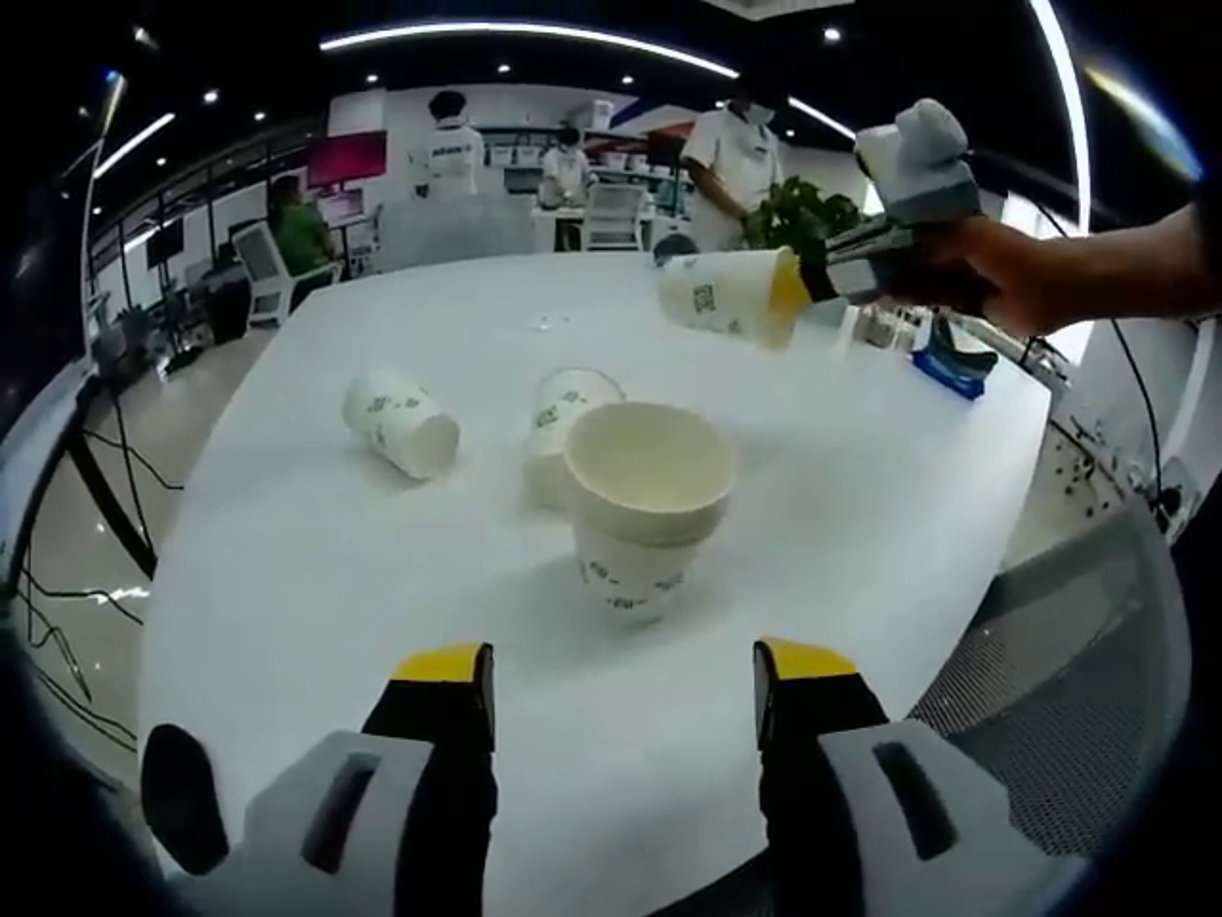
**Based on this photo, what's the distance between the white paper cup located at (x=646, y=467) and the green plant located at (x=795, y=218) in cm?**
73.1

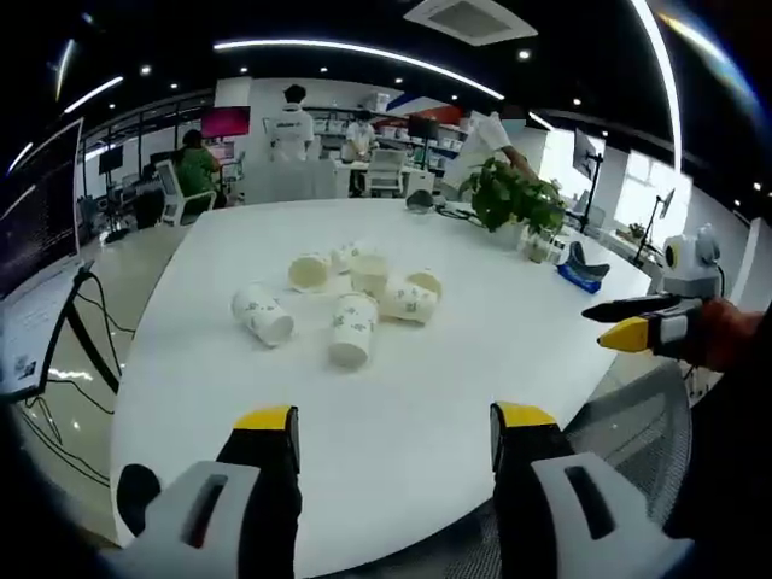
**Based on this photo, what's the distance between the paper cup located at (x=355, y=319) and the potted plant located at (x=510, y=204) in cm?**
68.8

